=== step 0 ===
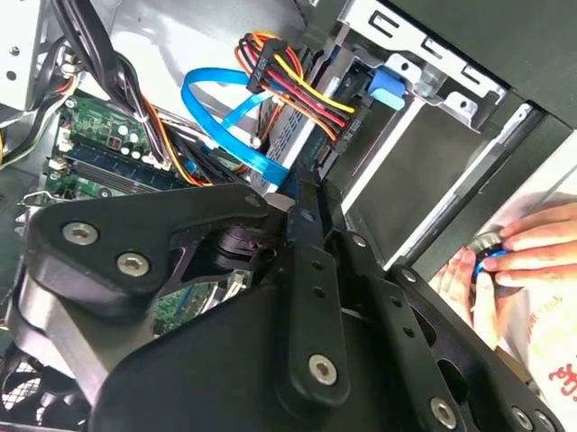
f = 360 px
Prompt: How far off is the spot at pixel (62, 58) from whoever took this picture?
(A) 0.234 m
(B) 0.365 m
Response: (A) 0.234 m

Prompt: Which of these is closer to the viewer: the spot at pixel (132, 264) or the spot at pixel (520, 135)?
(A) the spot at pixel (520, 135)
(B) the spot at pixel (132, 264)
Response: (B) the spot at pixel (132, 264)

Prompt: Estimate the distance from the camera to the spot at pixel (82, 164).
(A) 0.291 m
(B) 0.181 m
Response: (A) 0.291 m

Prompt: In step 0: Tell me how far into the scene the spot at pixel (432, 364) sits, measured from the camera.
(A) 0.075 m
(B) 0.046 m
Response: (A) 0.075 m

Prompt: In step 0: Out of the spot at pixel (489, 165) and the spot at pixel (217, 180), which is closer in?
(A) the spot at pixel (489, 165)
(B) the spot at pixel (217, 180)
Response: (A) the spot at pixel (489, 165)

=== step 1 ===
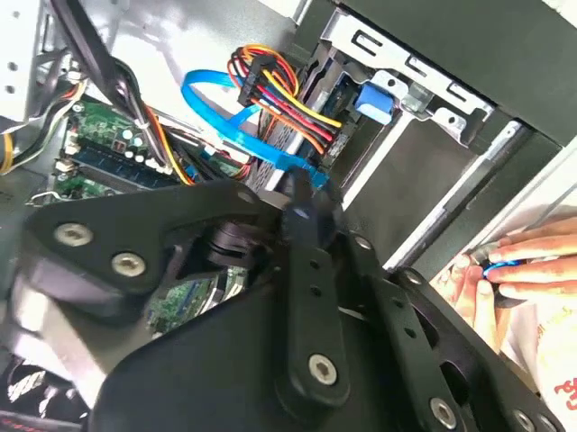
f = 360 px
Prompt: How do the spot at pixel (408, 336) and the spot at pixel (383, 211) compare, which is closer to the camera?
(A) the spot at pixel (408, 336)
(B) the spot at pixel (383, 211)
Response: (A) the spot at pixel (408, 336)

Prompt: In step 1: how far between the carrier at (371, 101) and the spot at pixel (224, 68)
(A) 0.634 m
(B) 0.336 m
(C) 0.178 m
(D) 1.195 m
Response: (C) 0.178 m

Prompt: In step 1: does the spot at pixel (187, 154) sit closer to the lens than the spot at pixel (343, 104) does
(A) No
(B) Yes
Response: (A) No

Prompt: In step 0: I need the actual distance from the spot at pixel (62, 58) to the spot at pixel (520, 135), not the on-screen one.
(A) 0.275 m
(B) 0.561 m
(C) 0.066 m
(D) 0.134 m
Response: (A) 0.275 m

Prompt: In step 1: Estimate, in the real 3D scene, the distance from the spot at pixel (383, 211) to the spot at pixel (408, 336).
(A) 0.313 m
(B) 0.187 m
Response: (B) 0.187 m

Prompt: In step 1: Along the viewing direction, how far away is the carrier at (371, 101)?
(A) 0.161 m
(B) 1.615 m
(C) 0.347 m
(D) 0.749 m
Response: (A) 0.161 m

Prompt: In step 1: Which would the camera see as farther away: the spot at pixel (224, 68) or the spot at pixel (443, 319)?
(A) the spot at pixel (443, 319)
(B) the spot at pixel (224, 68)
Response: (B) the spot at pixel (224, 68)

